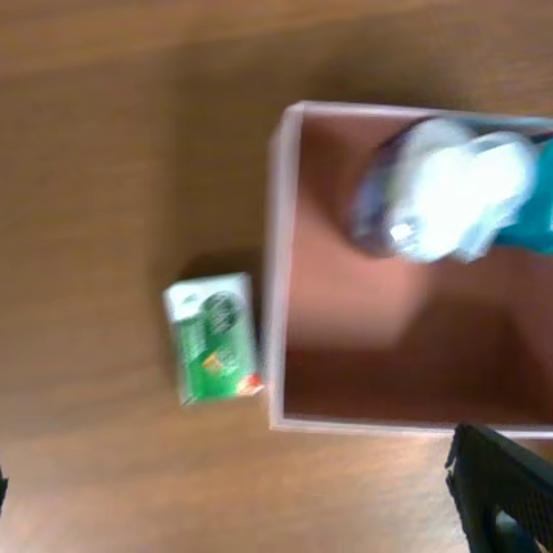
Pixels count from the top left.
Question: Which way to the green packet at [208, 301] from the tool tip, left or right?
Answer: Left.

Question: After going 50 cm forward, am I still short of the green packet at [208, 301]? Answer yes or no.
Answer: No.

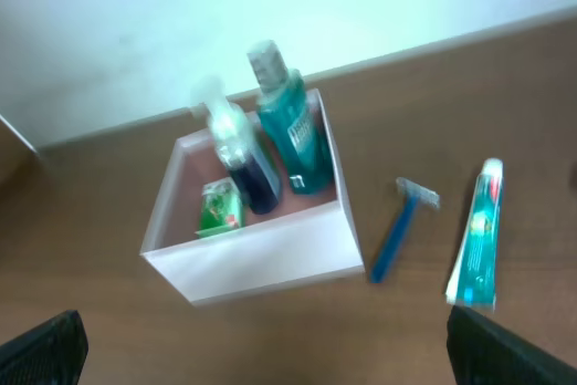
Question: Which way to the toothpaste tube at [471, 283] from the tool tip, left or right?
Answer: Right.

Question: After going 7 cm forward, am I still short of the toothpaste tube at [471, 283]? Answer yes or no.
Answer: Yes.

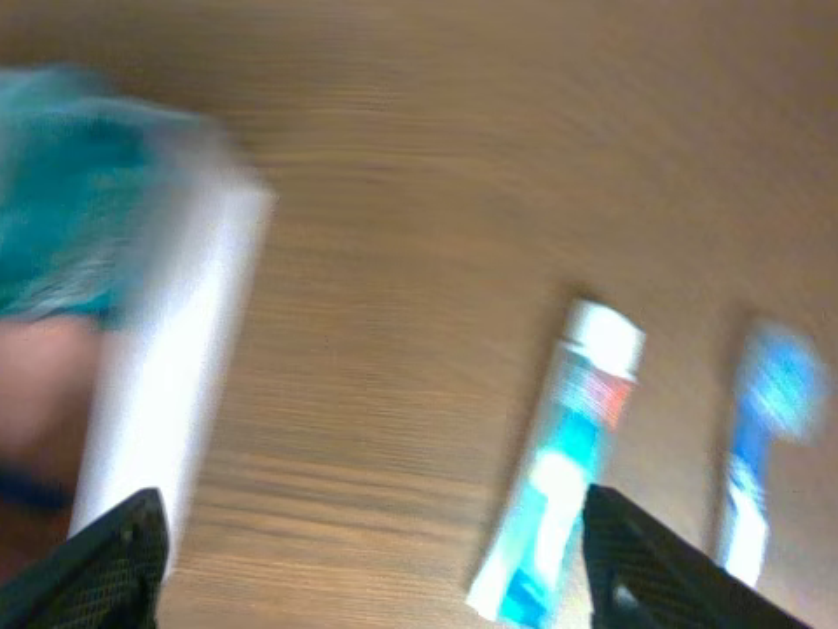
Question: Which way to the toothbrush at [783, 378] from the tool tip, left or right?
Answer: Right.

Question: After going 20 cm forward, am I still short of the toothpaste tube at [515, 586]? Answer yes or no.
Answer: No.

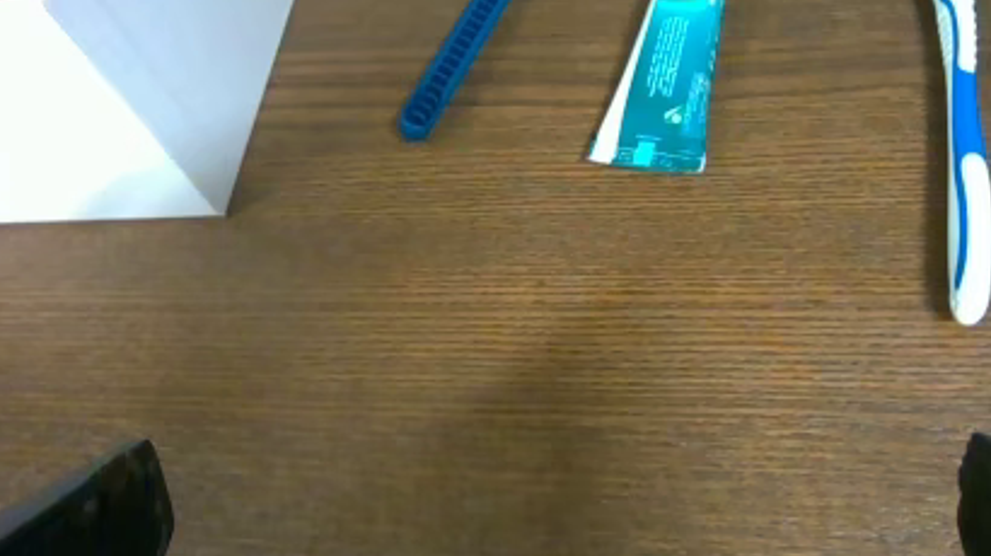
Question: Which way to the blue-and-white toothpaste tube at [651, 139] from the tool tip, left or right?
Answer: Right.

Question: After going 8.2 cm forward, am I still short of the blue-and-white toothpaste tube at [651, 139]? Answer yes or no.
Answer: Yes.

